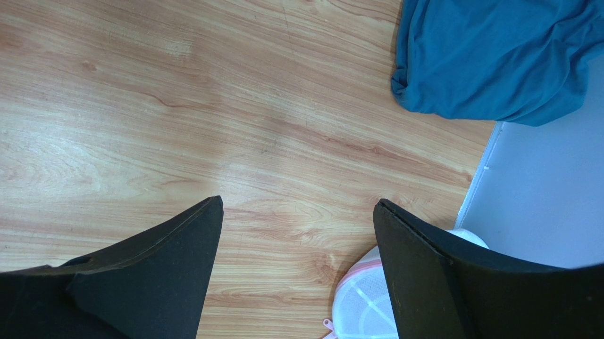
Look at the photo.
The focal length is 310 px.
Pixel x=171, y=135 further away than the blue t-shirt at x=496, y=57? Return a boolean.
False
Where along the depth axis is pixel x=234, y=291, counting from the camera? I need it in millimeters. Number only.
316
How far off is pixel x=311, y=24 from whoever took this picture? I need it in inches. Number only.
10.5
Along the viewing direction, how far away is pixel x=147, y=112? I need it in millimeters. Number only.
248
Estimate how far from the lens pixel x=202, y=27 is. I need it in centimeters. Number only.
24.3
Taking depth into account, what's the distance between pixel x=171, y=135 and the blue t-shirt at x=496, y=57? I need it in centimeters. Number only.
31.8
